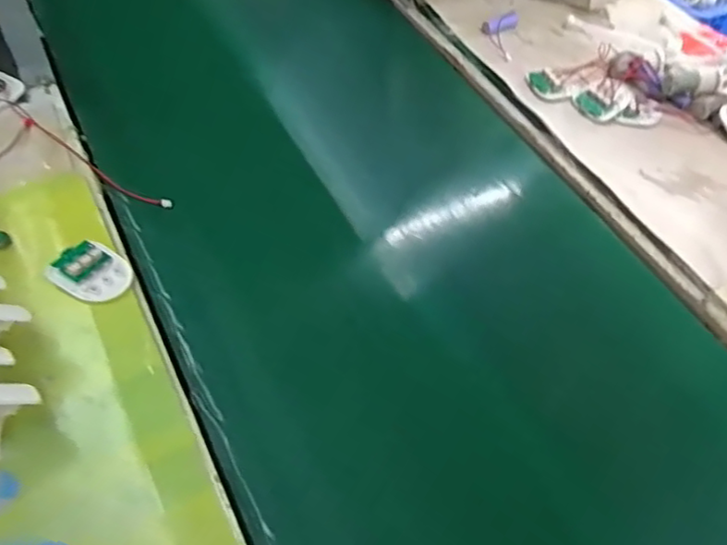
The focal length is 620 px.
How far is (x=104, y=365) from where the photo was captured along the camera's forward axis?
0.441 metres

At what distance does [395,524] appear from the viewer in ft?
2.417

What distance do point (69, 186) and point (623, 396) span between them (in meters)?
0.625

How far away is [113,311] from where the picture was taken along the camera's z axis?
47.1cm

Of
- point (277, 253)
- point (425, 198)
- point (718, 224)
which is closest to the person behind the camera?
point (718, 224)

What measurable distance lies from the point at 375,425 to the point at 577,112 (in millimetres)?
419

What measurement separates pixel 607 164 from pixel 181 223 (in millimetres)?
499

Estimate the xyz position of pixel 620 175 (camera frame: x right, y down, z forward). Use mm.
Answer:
(248, -94, 594)

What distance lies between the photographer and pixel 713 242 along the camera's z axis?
555 millimetres

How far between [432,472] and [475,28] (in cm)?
53.4

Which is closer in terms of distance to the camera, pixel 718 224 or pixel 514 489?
pixel 718 224

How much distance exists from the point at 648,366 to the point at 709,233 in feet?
0.674

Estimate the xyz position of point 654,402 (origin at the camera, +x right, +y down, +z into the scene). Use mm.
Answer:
(332, 148, 701)

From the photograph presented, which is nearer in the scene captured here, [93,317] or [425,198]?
[93,317]

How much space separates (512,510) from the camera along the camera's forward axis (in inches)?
28.95

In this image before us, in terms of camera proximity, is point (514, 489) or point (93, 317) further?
point (514, 489)

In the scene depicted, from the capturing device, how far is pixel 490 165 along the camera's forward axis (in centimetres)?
102.5

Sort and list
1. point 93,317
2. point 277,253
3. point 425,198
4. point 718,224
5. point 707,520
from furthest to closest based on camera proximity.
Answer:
1. point 425,198
2. point 277,253
3. point 707,520
4. point 718,224
5. point 93,317

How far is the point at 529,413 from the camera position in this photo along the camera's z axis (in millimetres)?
742

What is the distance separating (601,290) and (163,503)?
1.801ft

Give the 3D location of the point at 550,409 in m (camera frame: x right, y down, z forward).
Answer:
(0.223, 0.164, 0.736)

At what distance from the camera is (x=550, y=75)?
678 mm

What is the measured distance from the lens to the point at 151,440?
414mm
